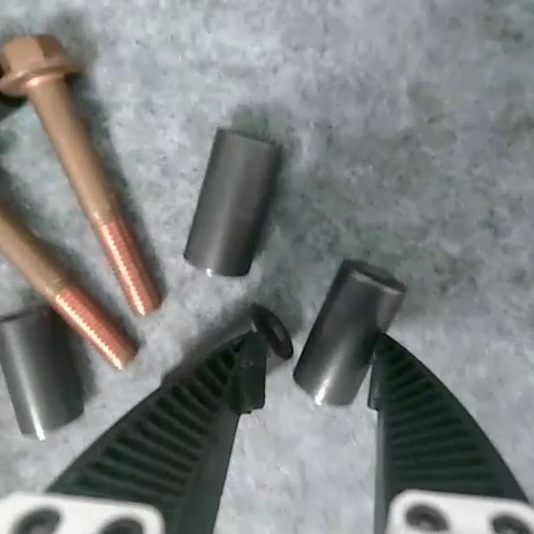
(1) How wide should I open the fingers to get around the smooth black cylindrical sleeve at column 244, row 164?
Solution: 0.017 metres
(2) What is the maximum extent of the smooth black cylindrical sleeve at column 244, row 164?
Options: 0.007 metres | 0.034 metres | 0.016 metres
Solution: 0.034 metres
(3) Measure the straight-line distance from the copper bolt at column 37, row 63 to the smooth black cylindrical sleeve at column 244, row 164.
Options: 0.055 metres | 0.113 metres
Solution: 0.055 metres
